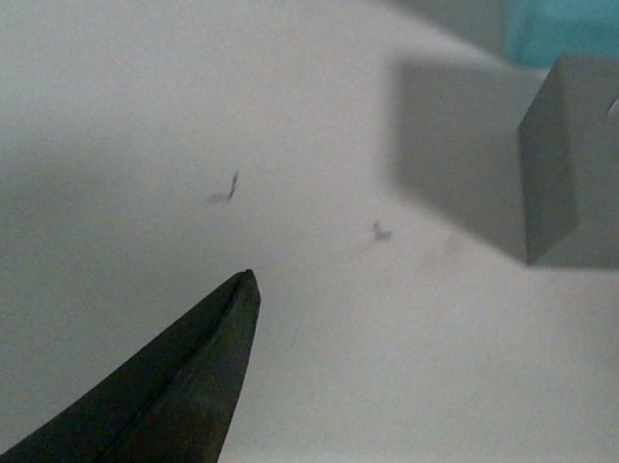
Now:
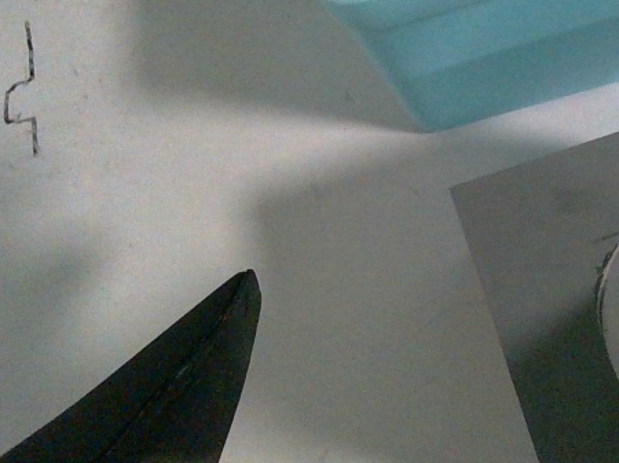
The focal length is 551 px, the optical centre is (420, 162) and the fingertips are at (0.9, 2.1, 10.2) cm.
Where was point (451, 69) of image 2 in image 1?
[560, 19]
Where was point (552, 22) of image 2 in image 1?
[618, 17]
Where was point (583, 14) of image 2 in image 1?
out of view
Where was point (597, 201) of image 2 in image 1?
[618, 79]
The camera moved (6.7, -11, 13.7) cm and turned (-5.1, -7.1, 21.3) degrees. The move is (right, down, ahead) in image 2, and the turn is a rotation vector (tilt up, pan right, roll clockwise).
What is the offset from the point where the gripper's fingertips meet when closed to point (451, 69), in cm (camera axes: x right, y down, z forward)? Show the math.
In image 1: (560, 19)
Lens distortion: small
Without the rotation = (560, 19) rotated by (5.1, 7.1, -21.3) degrees = (563, -97)
Disparity in y = -97 − 69 = -166 px
Pixels from centre = -97 − 162 = -259 px
Depth = (focal length × move down − pixels from centre × move ahead) / disparity = (551 × (-11) − (-259) × 13.7) / (-166) = (-6061 − (-3548.3)) / (-166) = -2512.7 / (-166) = 15.1 cm
Right of the camera = (x − centre x) × depth / focal length = (451 − 420) × 15.1 / 551 = 0.8 cm
Down from the camera = (y − centre y) × depth / focal length = (69 − 162) × 15.1 / 551 = -2.5 cm
From the fingertips = (right, down, depth) − fingertips = (0.8, -2.5, 15.1) − (0.9, 2.1, 10.2) = (-0.1, -4.6, 4.9) cm
Between the fingers? no
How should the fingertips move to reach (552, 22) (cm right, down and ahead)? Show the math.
In image 1: (618, 17)
Lens distortion: small
Without the rotation = (618, 17) rotated by (5.1, 7.1, -21.3) degrees = (623, -126)
Disparity in y = -126 − 22 = -148 px
Pixels from centre = -126 − 162 = -288 px
Depth = (focal length × move down − pixels from centre × move ahead) / disparity = (551 × (-11) − (-288) × 13.7) / (-148) = (-6061 − (-3945.6)) / (-148) = -2115.4 / (-148) = 14.3 cm
Right of the camera = (x − centre x) × depth / focal length = (552 − 420) × 14.3 / 551 = 3.4 cm
Down from the camera = (y − centre y) × depth / focal length = (22 − 162) × 14.3 / 551 = -3.6 cm
From the fingertips = (right, down, depth) − fingertips = (3.4, -3.6, 14.3) − (0.9, 2.1, 10.2) = (2.5, -5.7, 4.1) cm
Between the fingers? no
